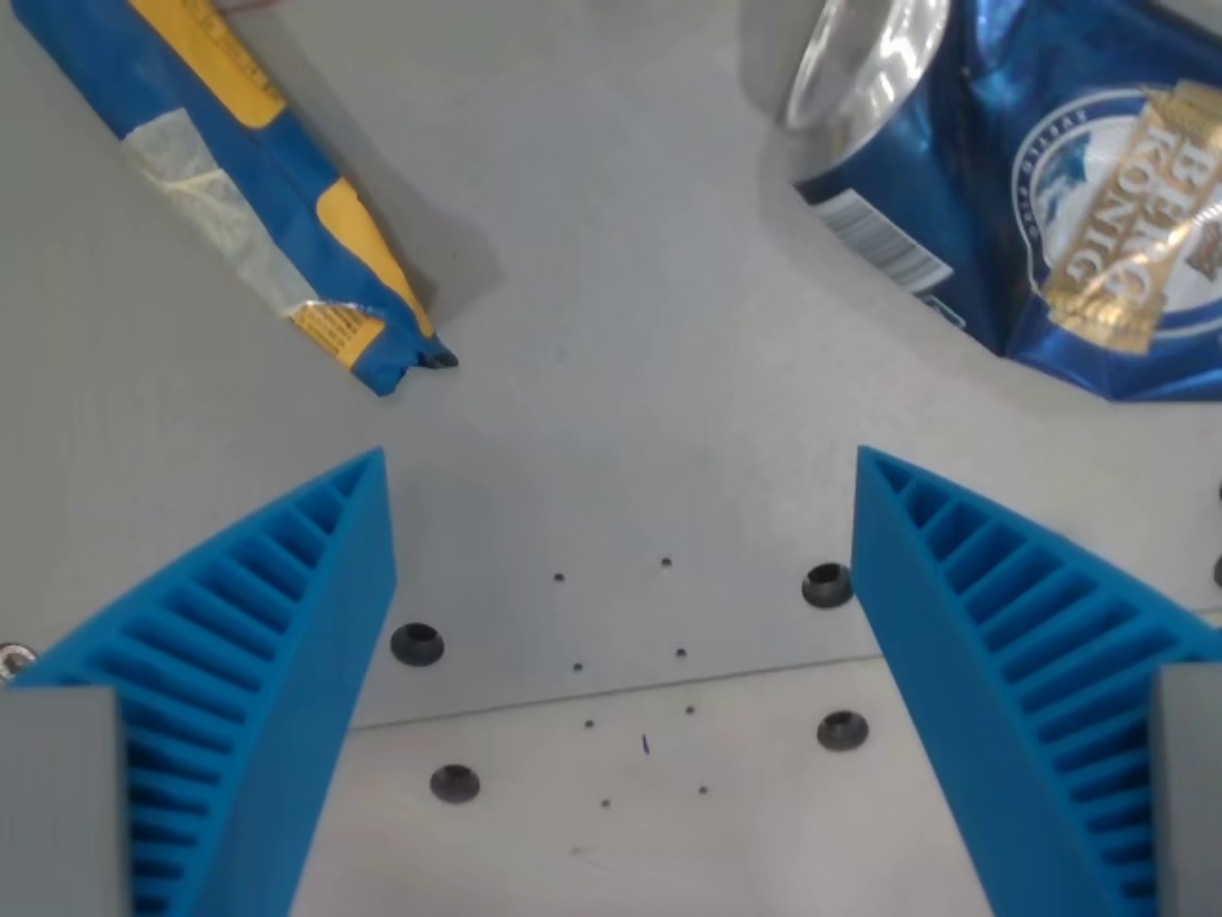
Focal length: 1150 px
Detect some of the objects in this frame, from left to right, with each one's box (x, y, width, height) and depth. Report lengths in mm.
blue yellow snack wrapper: [13, 0, 443, 395], 293 mm
blue yellow snack wrapper: [798, 0, 424, 401], 300 mm

